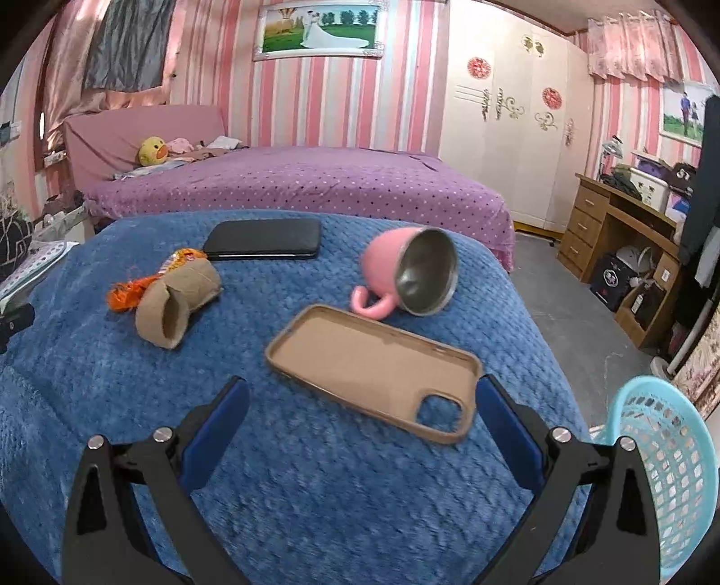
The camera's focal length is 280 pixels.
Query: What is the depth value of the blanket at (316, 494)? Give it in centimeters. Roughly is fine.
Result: Approx. 12 cm
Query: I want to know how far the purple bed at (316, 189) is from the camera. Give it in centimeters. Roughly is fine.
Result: Approx. 90 cm
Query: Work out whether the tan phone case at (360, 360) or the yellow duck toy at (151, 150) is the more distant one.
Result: The yellow duck toy
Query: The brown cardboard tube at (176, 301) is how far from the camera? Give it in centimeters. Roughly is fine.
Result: Approx. 19 cm
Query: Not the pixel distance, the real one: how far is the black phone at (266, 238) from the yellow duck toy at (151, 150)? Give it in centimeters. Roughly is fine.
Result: Approx. 184 cm
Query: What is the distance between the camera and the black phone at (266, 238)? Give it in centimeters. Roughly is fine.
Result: Approx. 33 cm
